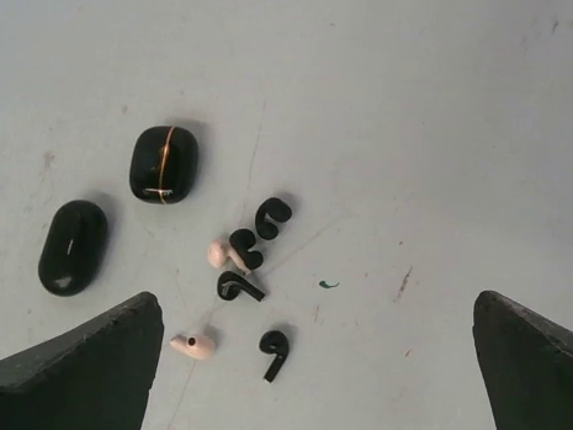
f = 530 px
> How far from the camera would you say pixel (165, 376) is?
Somewhere near 34.2 cm.
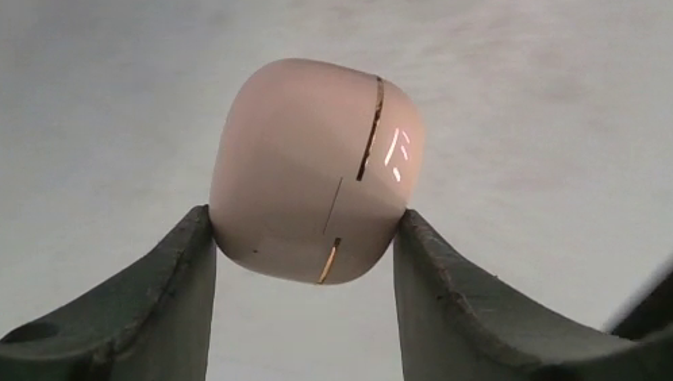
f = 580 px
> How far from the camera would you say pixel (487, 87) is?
Somewhere near 22.3 cm.
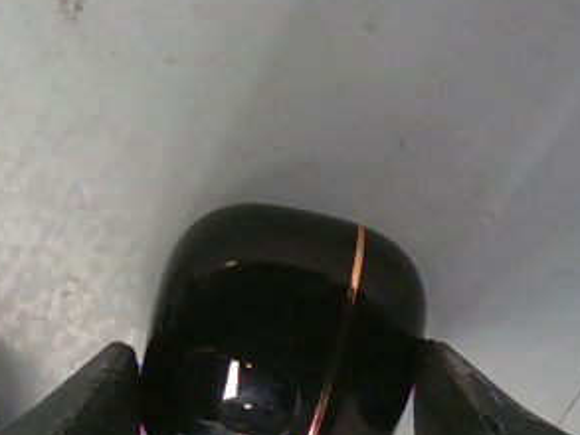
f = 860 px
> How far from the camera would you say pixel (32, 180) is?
Somewhere near 14.6 cm.
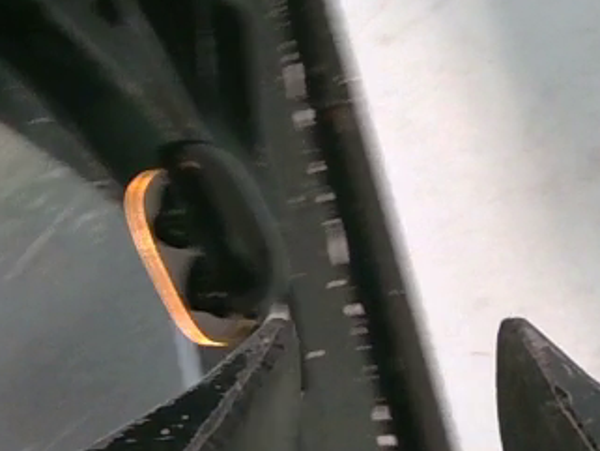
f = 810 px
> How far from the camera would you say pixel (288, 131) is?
Somewhere near 45.5 cm.
